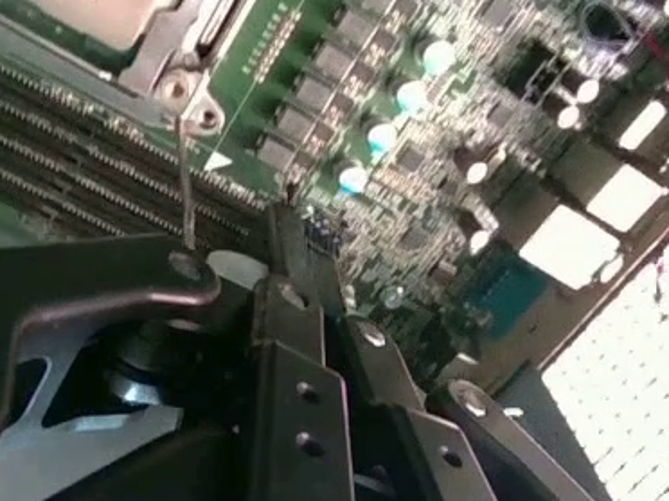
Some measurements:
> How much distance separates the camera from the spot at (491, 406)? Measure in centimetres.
about 12.2 cm
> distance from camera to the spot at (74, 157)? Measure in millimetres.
about 206 mm
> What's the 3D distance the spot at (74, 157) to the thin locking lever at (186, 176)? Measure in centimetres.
about 3.4 cm
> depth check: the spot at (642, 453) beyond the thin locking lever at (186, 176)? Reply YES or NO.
NO
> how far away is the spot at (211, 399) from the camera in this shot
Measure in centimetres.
about 10.9 cm
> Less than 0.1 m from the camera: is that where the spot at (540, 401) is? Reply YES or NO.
NO
